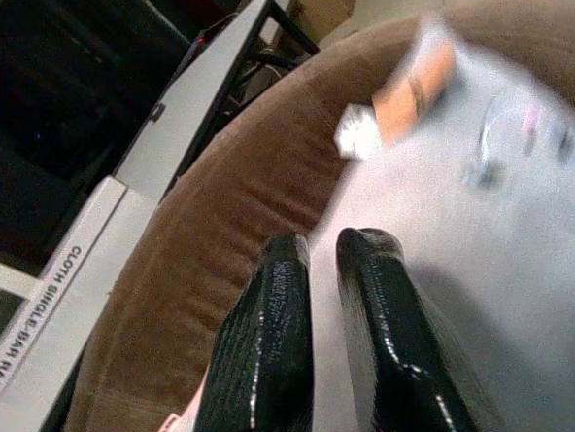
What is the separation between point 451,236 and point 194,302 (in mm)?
485

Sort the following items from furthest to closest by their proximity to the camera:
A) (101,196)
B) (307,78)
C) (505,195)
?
(101,196), (307,78), (505,195)

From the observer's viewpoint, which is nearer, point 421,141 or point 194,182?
point 421,141

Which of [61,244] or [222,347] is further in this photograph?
[61,244]

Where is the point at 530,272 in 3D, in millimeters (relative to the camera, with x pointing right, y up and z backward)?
(70, -16, -114)

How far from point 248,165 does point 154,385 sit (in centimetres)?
33.7

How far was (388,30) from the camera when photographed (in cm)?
42.1

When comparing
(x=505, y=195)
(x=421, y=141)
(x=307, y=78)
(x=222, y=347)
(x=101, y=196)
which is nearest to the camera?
(x=222, y=347)

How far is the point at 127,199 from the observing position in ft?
3.30

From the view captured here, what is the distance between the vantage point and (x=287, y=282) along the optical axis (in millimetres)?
71

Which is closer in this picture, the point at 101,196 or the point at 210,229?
the point at 210,229

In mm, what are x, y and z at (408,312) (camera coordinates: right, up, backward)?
(19, -15, -63)

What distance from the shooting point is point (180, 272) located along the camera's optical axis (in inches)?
22.09

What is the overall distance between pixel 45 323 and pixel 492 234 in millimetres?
1024

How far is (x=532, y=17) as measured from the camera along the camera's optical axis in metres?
0.35

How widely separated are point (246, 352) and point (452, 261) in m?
0.09

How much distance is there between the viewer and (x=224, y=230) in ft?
1.77

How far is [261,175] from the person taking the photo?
519 mm

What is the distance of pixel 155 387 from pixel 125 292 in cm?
14.1

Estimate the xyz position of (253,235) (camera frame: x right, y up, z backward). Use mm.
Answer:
(-47, -27, -534)

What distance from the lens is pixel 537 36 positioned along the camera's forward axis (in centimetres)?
34.9

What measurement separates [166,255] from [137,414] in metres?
0.22

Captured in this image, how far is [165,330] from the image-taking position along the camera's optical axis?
566mm
